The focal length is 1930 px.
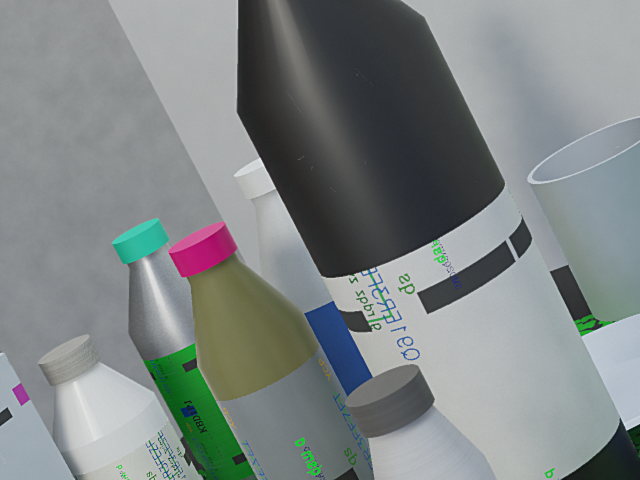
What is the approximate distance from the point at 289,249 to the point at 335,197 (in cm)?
18.8

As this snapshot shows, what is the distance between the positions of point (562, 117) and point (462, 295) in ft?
1.964

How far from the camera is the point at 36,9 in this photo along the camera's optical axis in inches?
164.01

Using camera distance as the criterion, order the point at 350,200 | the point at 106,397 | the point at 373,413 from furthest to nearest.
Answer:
the point at 106,397 → the point at 350,200 → the point at 373,413

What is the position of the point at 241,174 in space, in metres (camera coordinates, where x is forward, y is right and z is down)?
(0.973, -0.040, -0.033)

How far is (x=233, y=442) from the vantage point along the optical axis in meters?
1.092

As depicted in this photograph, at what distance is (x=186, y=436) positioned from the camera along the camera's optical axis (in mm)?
1108

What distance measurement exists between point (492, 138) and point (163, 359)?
1.289 feet

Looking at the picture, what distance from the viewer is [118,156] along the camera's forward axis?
4239 mm

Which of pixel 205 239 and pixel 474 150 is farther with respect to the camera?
pixel 205 239

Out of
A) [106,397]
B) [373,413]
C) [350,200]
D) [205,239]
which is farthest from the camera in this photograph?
[106,397]

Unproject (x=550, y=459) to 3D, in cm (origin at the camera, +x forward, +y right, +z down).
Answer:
(80.1, 9.6, 9.1)

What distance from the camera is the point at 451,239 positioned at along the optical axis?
2.566 ft

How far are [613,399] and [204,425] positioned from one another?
0.813ft

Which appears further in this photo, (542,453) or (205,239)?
(205,239)

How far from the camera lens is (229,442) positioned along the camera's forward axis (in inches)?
43.00

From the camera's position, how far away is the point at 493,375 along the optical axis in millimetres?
792

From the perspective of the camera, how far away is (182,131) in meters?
1.462

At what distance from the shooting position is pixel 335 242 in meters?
0.791

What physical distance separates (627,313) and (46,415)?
3.279m

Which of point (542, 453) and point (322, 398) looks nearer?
point (542, 453)

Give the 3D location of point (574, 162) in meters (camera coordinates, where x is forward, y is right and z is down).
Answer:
(1.137, 0.150, -0.046)

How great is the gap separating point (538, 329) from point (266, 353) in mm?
145
